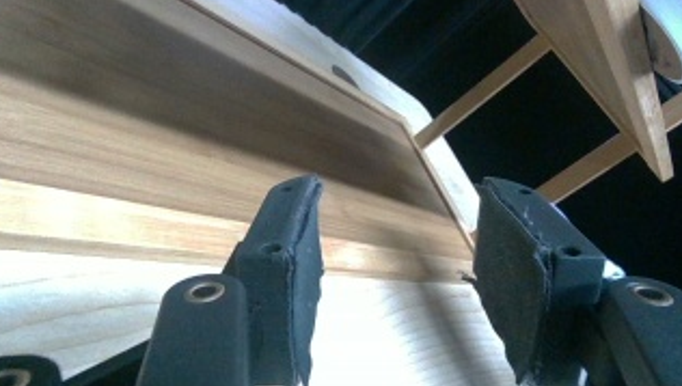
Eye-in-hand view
1. Quick sanity check: pixel (575, 380) more than 20 cm out from the camera? Answer yes or no.
No
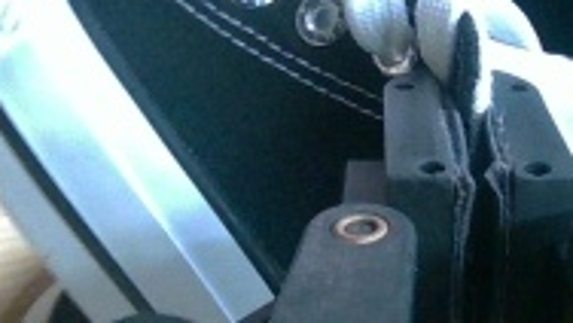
2. Quick sanity check: pixel (336, 266) more than 20 cm out from the camera? Answer yes or no.
No
